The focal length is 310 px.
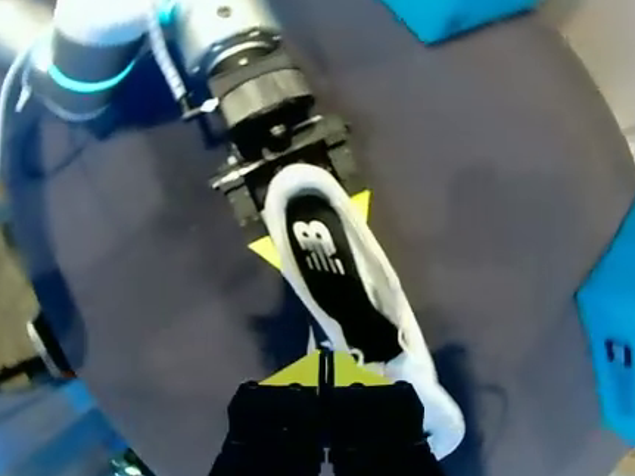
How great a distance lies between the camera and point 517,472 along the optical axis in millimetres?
323

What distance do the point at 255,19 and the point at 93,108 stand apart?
0.20m

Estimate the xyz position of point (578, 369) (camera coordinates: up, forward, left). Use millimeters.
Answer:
(-211, 331, -415)

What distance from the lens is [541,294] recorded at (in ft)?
1.09

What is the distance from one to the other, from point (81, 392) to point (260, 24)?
0.84m

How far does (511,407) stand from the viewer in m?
0.33

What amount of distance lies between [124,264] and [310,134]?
256mm

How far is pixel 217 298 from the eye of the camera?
1.037ft

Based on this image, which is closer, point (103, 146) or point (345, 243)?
point (345, 243)

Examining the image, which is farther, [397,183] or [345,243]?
[397,183]

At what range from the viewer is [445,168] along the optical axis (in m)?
0.33

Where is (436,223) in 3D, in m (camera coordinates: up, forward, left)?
(0.017, 0.328, -0.133)

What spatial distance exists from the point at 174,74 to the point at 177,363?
0.30m

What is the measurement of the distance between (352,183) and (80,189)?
1.125 feet

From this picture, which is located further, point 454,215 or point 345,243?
point 454,215

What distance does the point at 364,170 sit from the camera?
0.33 meters

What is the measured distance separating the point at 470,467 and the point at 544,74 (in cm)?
61.6

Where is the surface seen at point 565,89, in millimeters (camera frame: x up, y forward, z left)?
(248, 345, -405)

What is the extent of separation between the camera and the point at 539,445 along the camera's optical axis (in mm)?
325

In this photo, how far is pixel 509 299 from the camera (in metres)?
0.33

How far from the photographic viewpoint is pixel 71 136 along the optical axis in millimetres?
315
